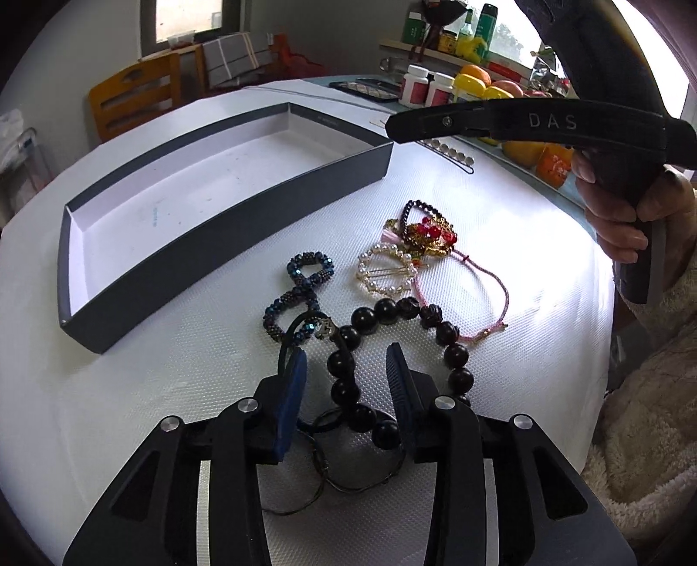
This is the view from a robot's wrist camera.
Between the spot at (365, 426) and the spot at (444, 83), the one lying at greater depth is the spot at (444, 83).
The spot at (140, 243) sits 16.9 centimeters from the camera.
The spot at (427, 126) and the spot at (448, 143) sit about 28.6 centimeters from each other.
